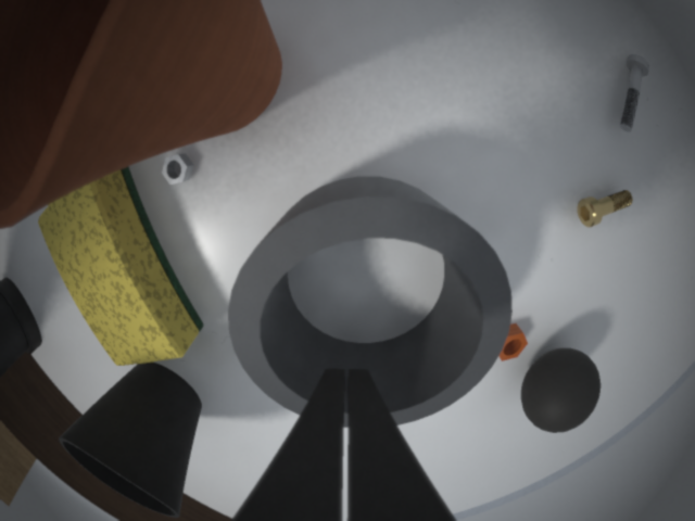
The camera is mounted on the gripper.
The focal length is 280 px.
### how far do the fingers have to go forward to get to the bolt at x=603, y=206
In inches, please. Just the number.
1.9

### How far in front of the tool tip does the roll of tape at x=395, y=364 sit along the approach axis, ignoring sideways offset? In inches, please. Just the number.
1.6

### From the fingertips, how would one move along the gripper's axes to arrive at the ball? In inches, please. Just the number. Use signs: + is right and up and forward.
[+4.7, -2.0, +0.8]

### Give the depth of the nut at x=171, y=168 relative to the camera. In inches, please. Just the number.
4.3

